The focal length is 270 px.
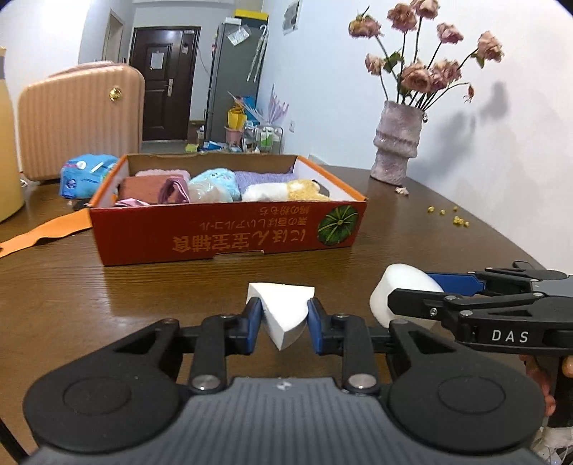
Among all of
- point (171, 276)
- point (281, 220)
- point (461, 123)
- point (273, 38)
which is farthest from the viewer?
point (273, 38)

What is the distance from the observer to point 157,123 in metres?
3.90

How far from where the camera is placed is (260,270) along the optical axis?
0.29 m

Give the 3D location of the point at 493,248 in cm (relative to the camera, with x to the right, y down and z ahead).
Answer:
(46.5, 2.1, 46.7)

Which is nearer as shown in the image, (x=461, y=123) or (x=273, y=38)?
(x=461, y=123)

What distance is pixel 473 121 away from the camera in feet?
2.00

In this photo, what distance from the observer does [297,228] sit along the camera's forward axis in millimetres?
311

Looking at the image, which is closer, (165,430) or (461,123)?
(165,430)

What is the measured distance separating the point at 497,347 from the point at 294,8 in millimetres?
2580

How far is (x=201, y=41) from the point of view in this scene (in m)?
3.42

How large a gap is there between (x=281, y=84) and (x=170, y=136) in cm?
284.9

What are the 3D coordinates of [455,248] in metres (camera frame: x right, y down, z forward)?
(0.317, 0.017, 0.427)

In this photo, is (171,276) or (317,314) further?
(171,276)

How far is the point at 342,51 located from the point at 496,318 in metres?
1.59

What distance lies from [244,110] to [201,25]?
8.420 ft

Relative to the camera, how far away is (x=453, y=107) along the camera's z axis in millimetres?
668

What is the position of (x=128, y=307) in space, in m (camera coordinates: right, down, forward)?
(-0.143, 0.062, 0.207)

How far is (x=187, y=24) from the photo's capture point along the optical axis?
3.15 m

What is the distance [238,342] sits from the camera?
0.10m

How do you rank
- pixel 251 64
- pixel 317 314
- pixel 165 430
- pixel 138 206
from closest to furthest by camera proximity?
1. pixel 165 430
2. pixel 317 314
3. pixel 138 206
4. pixel 251 64

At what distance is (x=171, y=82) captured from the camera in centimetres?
362.8

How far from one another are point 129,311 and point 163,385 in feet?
0.62

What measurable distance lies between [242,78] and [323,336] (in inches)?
123.64
